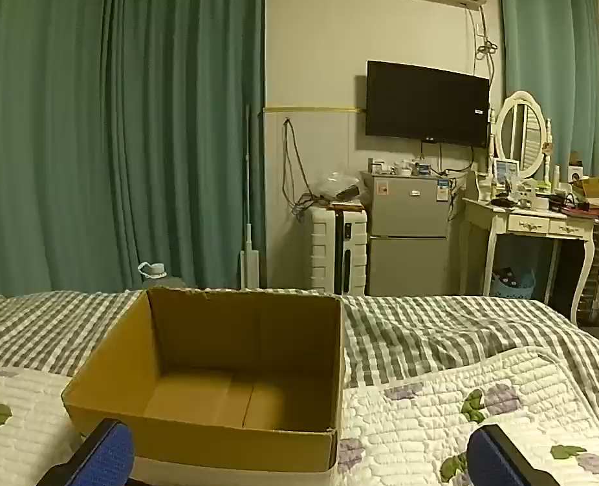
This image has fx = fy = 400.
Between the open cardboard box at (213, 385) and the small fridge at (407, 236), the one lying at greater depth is the small fridge.
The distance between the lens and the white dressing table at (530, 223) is 1.80 m.
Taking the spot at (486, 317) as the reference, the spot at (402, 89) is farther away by 1.48 m.
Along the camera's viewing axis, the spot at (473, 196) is 2.05 m out.
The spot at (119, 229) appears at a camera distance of 2.22 m.
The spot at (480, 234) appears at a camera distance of 2.01 m.
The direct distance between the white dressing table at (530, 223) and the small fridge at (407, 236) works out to 0.67 m.
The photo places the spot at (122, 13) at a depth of 1.98 m.
